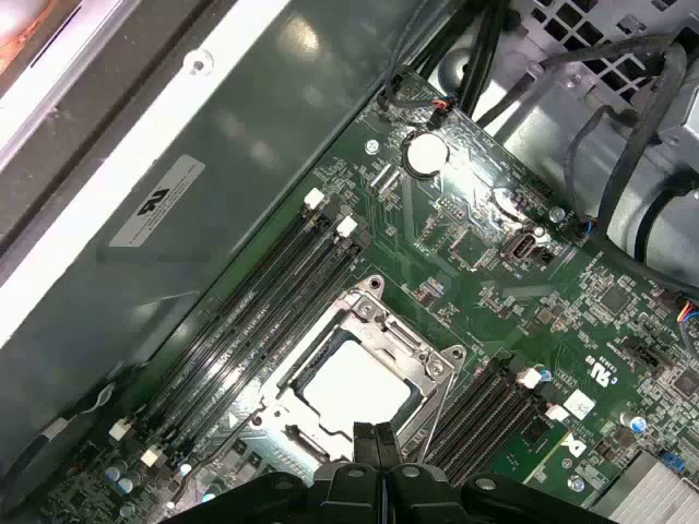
Operator: Which object, pixel [84, 367] or pixel [608, 171], has more distance to the camera?
Robot: pixel [608, 171]
Operator: How much distance separates the camera from pixel [667, 371] in metres? Number only.
Robot: 0.219
Operator: So how far away from us is pixel [617, 234] in this picture in metres? Number only.
Robot: 0.221
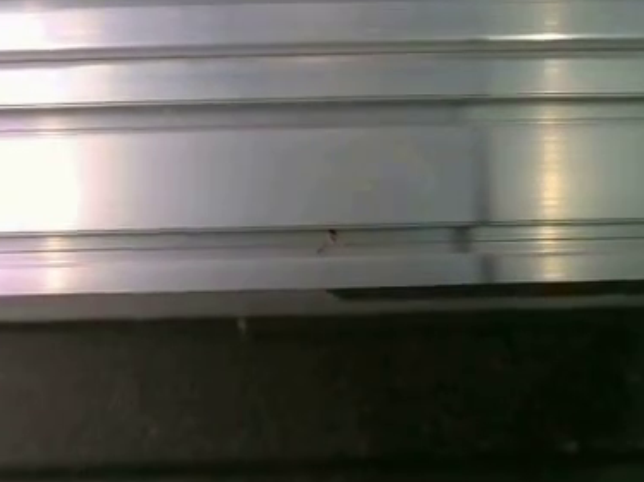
Operator: How much distance separates the camera from pixel [390, 57] in metres? Number only.
Robot: 0.215
Operator: So how far away from us is pixel [571, 259] in this picture in metres? Number only.
Robot: 0.235
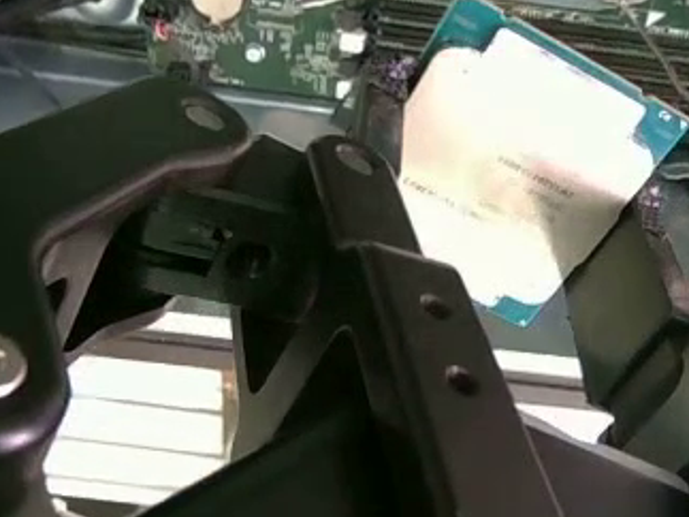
Operator: How much distance separates the camera from pixel [188, 7] in metres? Number only.
Robot: 0.336
Operator: So how far away from us is pixel [414, 137] in this picture in metres? Number only.
Robot: 0.141
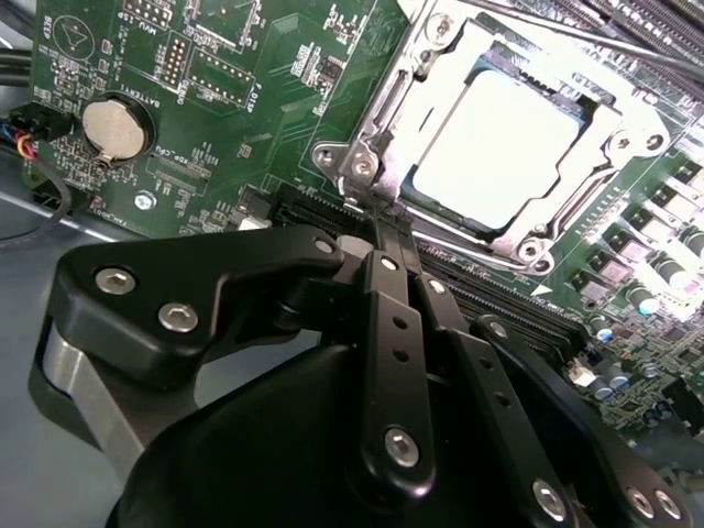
Operator: How much distance separates the camera from pixel [437, 321] in metres? Number only.
Robot: 0.108
Operator: So how far away from us is pixel [693, 334] in this picture in metres? Number only.
Robot: 0.188
